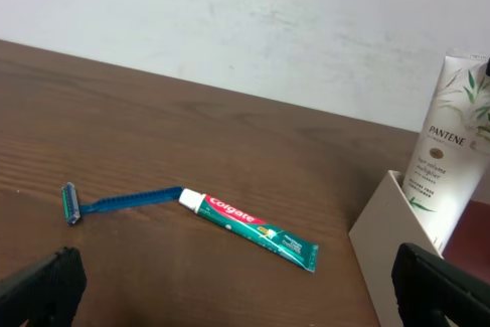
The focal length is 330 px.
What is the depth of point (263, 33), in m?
0.562
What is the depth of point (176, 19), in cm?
55.2
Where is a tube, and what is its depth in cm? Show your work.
Pixel: (250, 226)
Opposite edges: (182, 192), (315, 259)
Apparent size = √((315 - 182)² + (259 - 192)²) = 149 px
True size ≈ 14.5 cm
Depth = focal length · true size / apparent size = 330 · 14.5 / 149 = 32.1 cm
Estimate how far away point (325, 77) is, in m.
0.603
